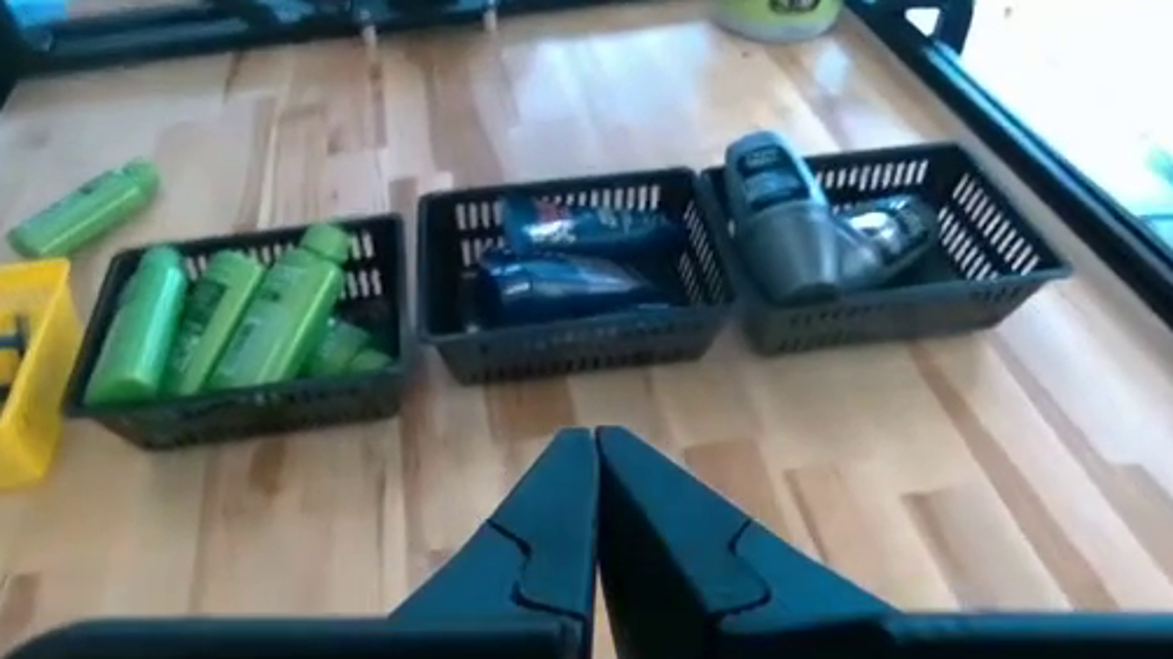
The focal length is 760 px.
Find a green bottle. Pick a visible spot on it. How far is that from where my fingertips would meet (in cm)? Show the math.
Where the fingertips would meet: at (605, 452), depth ≈ 10.9 cm
Green bottle: at (99, 206), depth ≈ 47.9 cm
Forward = object depth - fingertip depth = 47.9 - 10.9 = 37.0 cm
Right of the fingertips ≈ -28.5 cm
Down from the fingertips ≈ -9.2 cm
Distance = sqrt(forward^2 + right^2 + down^2) = sqrt(37.0^2 + (-28.5)^2 + (-9.2)^2) = 47.6 cm
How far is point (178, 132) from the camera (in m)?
0.57
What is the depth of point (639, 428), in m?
0.37
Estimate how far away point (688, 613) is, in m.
0.06
